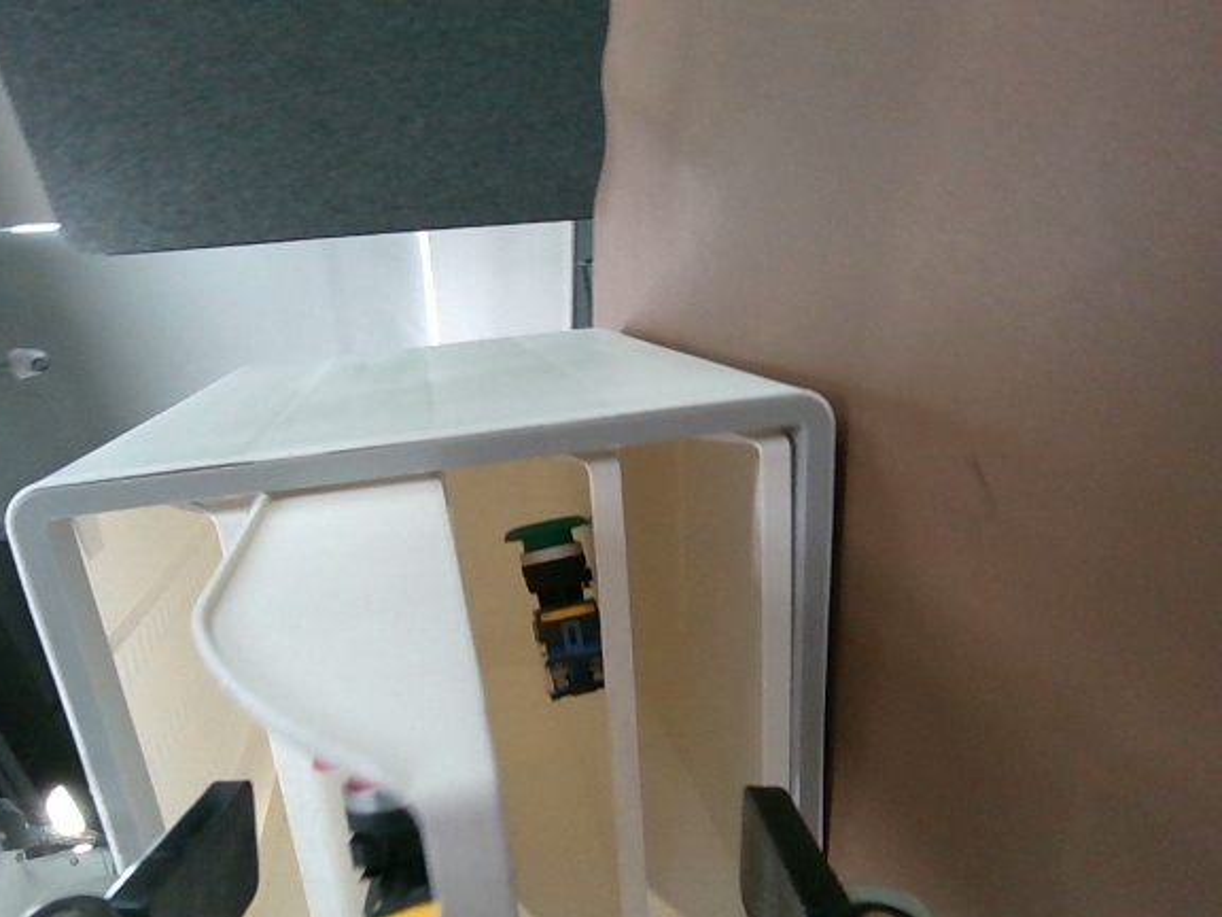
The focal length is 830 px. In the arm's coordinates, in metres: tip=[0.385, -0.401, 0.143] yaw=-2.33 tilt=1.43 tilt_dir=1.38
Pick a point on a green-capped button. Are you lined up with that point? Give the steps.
Green-capped button: at (556, 606)
Where the gripper would land, going straight down: (1155, 715)
Error right in the image ≈ -0.165 m
Error up in the image ≈ -0.100 m, ignoring height (the point only appears above the landing spot because of the viewpoint)
Image right, in the arm's axes = (cos(yaw), sin(yaw)) = (cos(-2.33), sin(-2.33)) = (-0.688, -0.725)
Image up, in the arm's axes = (-sin(yaw), cos(yaw)) = (0.725, -0.688)
Move = error right × image right + error up × image up = -0.165 × (-0.688, -0.725) + (-0.100) × (0.725, -0.688) = (0.041, 0.188) m
Goal = tip + move = (0.385, -0.401) + (0.041, 0.188) = (0.426, -0.213) m
Length of the move = √(0.041² + 0.188²) = 0.192 m
Lined up (within 0.02 m)? 0.192 ≥ 0.02, so no
